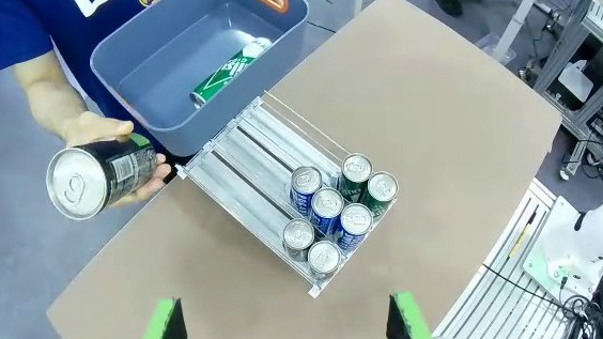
[INFO] the blue beverage can at pixel (326,201) width across: 4.7 cm
[INFO] distance camera to the blue beverage can at pixel (326,201): 61.0 cm
[INFO] range the blue beverage can at pixel (326,201) to the green can at pixel (379,196): 8.6 cm
[INFO] the green can at pixel (379,196) depth value: 61.1 cm
